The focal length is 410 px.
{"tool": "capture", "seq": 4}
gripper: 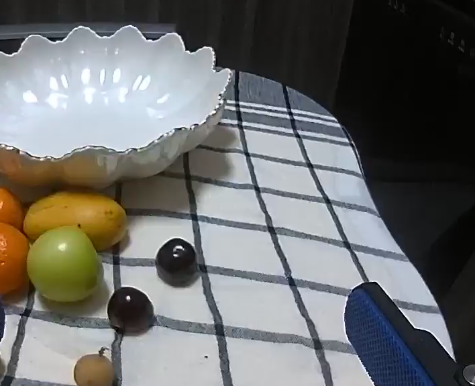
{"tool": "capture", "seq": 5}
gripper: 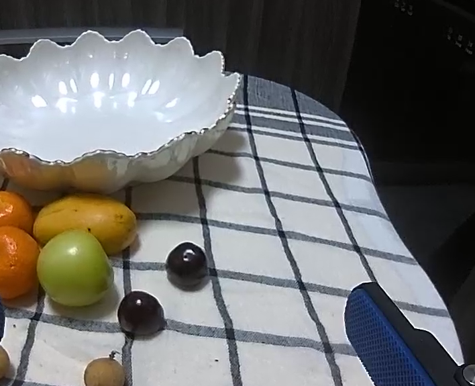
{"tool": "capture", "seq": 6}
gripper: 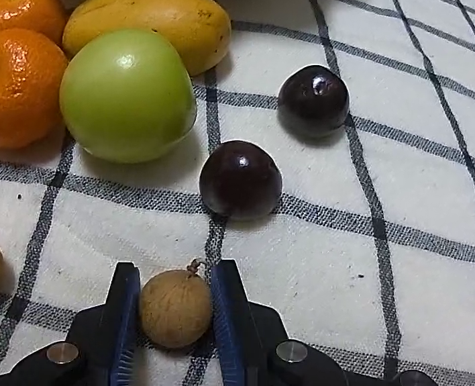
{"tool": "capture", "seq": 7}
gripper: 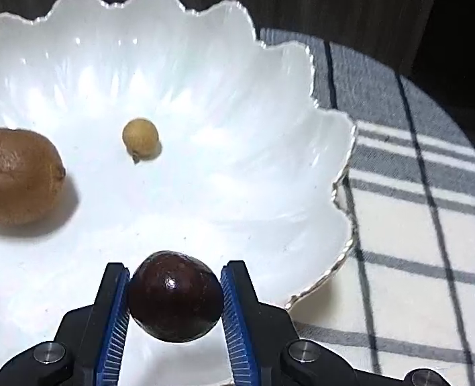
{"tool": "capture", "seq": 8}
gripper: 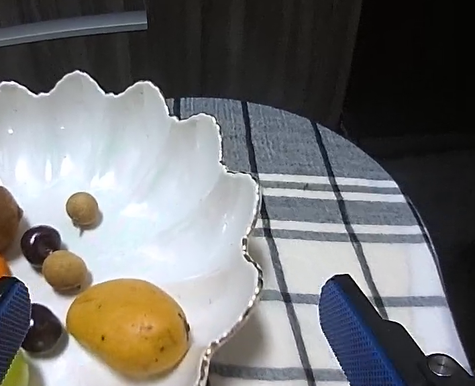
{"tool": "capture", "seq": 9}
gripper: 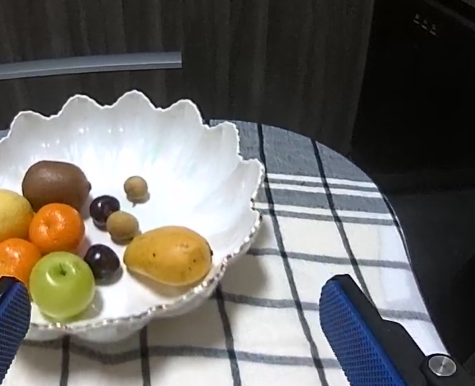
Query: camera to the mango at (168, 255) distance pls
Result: Approximately 11.0in
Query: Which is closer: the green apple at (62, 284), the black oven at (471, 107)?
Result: The green apple
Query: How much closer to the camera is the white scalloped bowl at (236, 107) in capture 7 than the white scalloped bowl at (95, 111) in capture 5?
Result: 7.1in
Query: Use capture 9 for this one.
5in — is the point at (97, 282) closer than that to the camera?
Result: Nope
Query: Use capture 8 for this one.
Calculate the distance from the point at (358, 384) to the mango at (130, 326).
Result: Approximately 4.8in
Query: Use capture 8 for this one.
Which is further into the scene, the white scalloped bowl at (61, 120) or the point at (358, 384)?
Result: The white scalloped bowl at (61, 120)
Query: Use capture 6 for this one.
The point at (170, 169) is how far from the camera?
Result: Approximately 6.1in
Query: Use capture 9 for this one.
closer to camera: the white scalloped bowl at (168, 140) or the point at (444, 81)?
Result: The white scalloped bowl at (168, 140)
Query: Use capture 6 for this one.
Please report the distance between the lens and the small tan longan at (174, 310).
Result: Approximately 4.1in
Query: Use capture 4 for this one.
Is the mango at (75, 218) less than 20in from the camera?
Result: Yep
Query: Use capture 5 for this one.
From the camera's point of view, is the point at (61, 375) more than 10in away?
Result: Nope
